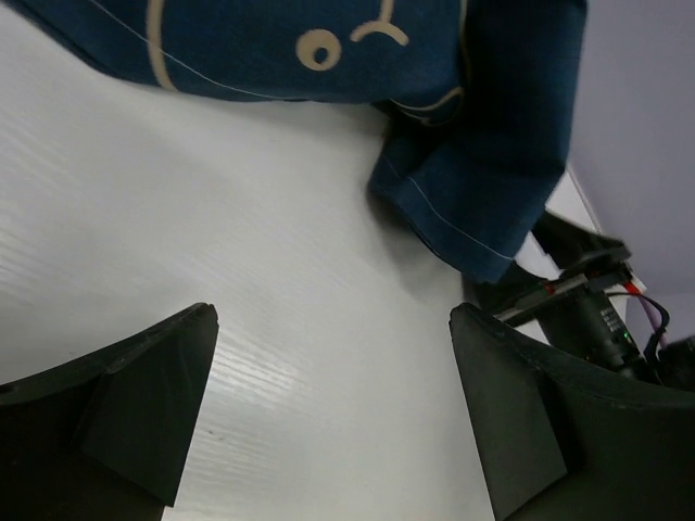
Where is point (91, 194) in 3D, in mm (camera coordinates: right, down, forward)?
(-101, -28, 165)

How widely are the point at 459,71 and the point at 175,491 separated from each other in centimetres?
25.1

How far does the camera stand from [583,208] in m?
0.636

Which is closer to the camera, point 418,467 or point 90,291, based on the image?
point 90,291

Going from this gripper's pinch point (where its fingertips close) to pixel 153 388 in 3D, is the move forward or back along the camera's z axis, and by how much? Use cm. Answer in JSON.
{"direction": "back", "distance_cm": 4.5}

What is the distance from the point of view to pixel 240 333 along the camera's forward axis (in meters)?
0.208

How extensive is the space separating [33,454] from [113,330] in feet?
0.364

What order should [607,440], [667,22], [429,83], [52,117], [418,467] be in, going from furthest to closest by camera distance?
1. [667,22]
2. [418,467]
3. [429,83]
4. [52,117]
5. [607,440]

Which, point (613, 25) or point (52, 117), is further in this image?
point (613, 25)

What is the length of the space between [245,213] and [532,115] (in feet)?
0.542

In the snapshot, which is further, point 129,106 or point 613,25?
point 613,25

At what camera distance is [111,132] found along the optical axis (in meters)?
0.171

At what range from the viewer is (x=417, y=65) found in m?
0.211

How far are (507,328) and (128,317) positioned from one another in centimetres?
14.4

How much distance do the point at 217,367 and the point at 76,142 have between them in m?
0.110

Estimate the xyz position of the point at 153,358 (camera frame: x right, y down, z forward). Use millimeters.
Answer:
(-49, 23, 104)

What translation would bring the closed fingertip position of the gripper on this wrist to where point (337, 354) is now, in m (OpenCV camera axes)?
(-0.002, 0.036, 0.104)

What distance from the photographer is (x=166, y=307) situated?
183 mm

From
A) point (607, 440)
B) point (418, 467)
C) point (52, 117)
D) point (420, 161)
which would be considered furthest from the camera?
point (418, 467)

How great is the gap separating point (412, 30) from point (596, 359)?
26.2 cm

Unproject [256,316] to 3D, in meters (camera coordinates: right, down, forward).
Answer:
(-0.047, 0.025, 0.215)

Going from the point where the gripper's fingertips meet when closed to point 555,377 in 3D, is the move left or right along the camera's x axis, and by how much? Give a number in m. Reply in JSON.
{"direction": "right", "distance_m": 0.046}

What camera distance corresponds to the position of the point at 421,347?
31.6 cm

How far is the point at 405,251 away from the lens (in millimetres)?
309

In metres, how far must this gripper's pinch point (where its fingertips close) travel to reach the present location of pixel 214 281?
0.078

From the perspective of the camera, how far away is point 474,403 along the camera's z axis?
5.09 inches

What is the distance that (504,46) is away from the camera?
232 mm
